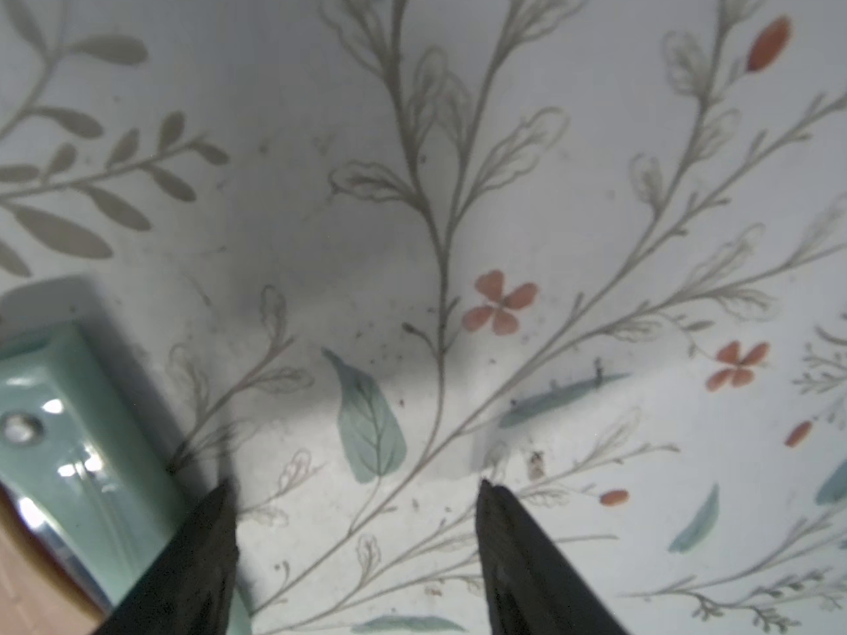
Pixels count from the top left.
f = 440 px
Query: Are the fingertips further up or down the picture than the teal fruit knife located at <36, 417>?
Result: down
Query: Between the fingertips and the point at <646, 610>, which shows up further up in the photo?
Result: the fingertips
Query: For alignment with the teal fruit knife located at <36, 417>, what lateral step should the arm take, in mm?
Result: 54 to the left
